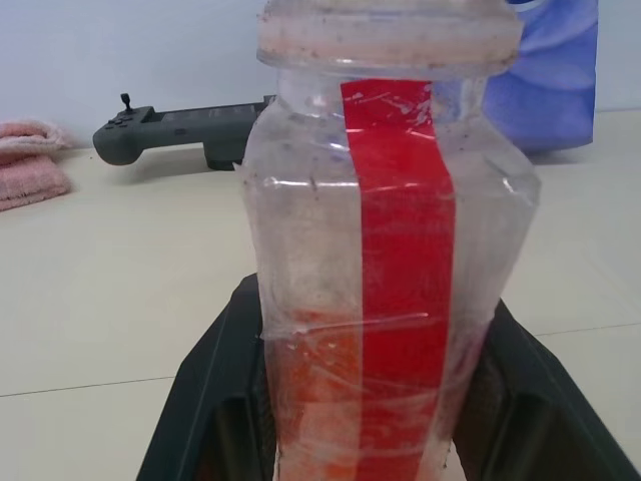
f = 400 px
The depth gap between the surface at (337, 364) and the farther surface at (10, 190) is 293mm.
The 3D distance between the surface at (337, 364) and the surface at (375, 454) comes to 19mm.
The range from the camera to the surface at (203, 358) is 63mm.
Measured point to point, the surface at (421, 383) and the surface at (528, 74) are 379mm apart.
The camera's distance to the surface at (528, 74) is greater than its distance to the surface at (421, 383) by 291mm.
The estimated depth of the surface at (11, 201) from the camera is 354mm.
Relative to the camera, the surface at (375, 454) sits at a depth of 66mm.
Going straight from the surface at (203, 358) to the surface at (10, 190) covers 397mm.
